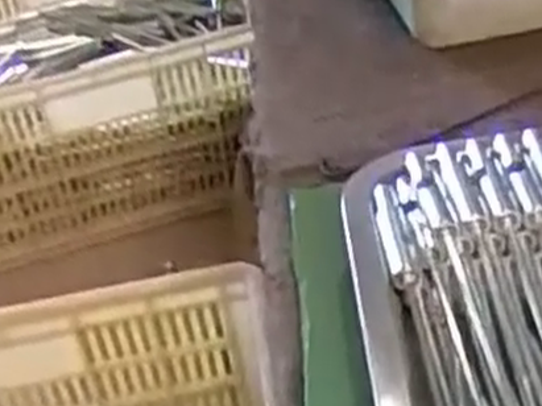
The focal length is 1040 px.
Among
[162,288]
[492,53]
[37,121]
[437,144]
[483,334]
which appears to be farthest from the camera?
[37,121]

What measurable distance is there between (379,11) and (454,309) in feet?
0.923

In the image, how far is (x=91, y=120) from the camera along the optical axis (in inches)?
46.71

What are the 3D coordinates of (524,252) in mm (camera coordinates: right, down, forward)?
(100, 20, 405)

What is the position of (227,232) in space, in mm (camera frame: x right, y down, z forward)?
(-54, 37, 1316)

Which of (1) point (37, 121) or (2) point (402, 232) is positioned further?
(1) point (37, 121)

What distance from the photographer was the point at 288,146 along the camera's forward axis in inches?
20.63

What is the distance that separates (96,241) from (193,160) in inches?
6.42

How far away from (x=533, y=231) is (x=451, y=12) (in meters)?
0.197

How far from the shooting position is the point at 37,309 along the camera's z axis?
35.60 inches

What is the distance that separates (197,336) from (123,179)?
38.6cm

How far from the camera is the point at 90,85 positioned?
1167 millimetres

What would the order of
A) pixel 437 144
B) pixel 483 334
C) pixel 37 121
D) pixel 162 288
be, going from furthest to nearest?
pixel 37 121 → pixel 162 288 → pixel 437 144 → pixel 483 334

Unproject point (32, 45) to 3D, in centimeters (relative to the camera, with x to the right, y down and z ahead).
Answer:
(-30.2, -20.1, 133.5)

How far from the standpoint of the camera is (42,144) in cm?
118.9

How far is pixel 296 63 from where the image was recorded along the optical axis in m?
0.592

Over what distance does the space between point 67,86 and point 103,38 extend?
16.9 cm

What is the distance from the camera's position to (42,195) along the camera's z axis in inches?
49.00

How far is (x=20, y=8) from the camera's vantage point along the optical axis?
4.414 feet

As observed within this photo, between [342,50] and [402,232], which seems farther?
[342,50]

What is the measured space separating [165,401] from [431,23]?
0.534m

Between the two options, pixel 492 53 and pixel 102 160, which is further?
pixel 102 160

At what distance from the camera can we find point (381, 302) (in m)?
0.392
